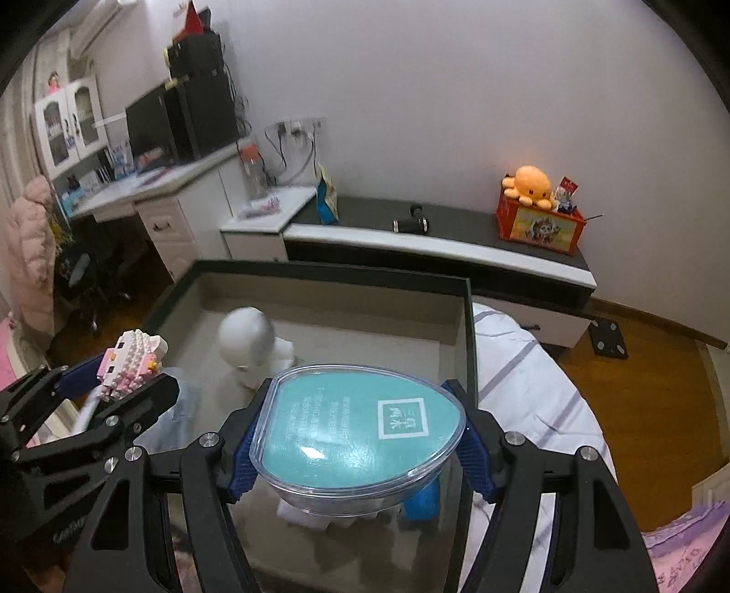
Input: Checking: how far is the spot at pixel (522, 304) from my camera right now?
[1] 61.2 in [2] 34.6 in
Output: [2] 34.6 in
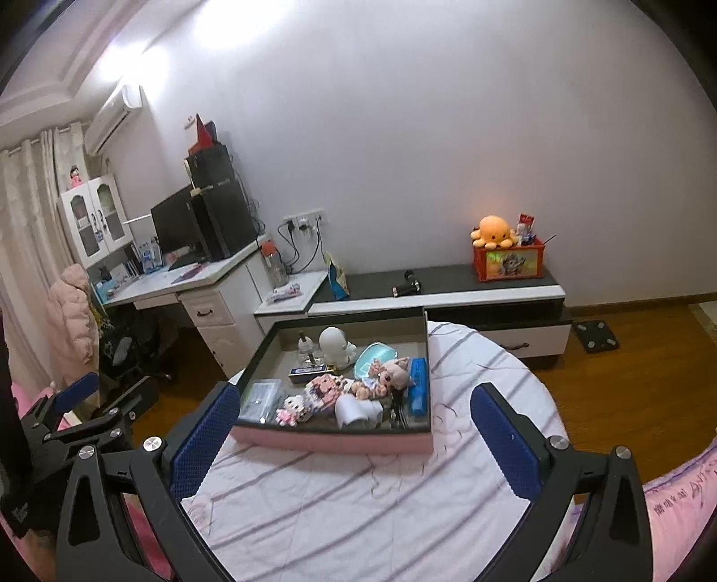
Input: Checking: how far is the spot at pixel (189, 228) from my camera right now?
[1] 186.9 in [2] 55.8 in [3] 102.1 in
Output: [2] 55.8 in
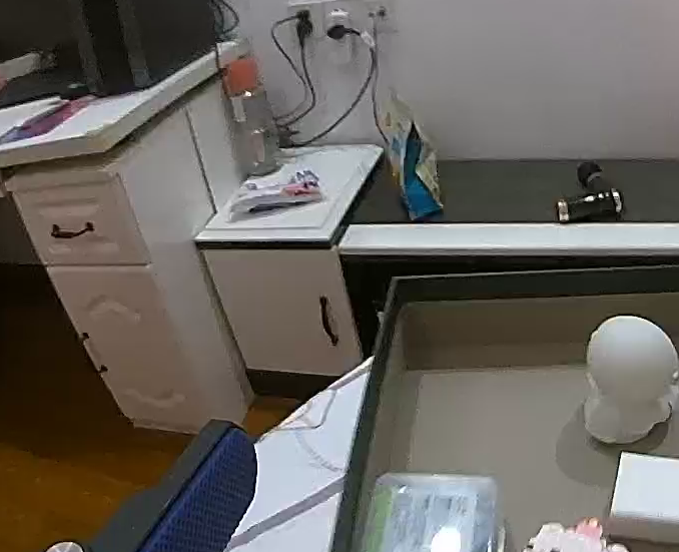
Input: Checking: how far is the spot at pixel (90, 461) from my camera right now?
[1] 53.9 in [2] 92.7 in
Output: [1] 53.9 in
